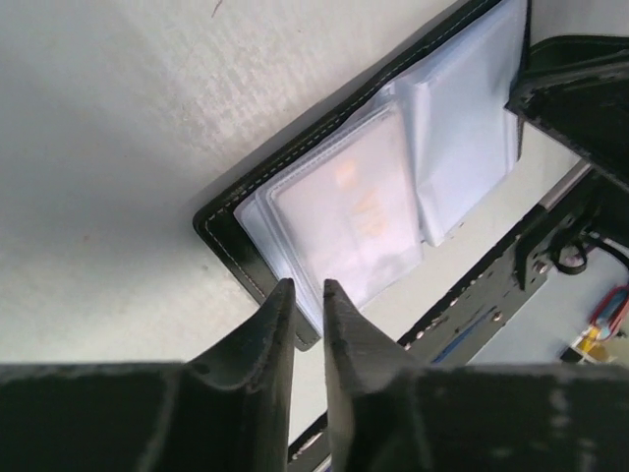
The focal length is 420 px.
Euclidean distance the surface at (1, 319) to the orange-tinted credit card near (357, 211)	11.7 cm.
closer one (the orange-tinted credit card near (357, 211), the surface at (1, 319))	The surface at (1, 319).
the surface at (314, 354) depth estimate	22.2 cm.
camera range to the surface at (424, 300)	26.9 cm.
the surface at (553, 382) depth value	3.3 cm.
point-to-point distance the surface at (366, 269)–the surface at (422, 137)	6.0 cm.
